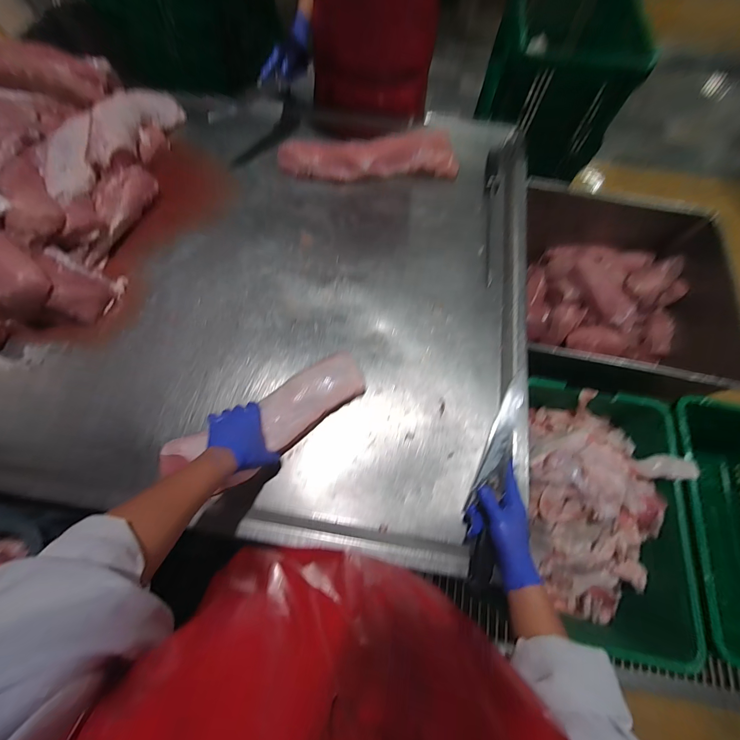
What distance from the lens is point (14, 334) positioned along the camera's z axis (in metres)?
0.74

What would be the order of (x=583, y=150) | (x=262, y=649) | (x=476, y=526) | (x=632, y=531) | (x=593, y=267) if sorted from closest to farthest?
(x=262, y=649), (x=476, y=526), (x=632, y=531), (x=583, y=150), (x=593, y=267)

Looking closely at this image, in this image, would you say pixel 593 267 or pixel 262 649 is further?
pixel 593 267

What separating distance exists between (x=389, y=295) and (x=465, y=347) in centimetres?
21.1

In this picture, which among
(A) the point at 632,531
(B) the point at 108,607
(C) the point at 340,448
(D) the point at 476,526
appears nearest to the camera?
(B) the point at 108,607

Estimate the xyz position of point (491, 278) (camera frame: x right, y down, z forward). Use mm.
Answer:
(287, -217, 784)

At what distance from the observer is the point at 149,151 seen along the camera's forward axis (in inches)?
36.02

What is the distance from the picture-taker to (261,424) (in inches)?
24.28

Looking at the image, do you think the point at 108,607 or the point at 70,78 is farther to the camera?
the point at 70,78

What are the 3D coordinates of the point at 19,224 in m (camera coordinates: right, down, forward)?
(-0.725, -0.300, 0.688)

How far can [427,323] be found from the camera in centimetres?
75.0

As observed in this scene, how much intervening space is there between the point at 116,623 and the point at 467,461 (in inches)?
21.32

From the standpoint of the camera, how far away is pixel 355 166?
35.43 inches

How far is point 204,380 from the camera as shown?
70.8cm

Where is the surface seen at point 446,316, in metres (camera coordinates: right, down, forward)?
(0.175, -0.121, 0.756)

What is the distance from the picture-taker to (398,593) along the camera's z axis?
0.34 metres

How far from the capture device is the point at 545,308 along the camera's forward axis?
134.5cm

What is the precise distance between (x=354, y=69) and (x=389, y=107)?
0.13 metres

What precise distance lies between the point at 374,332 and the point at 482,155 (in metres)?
0.62

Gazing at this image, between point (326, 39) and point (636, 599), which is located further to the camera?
point (326, 39)

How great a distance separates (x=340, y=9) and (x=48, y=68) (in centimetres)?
77.2

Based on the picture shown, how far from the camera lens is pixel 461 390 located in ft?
2.26

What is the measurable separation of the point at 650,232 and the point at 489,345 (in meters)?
1.07
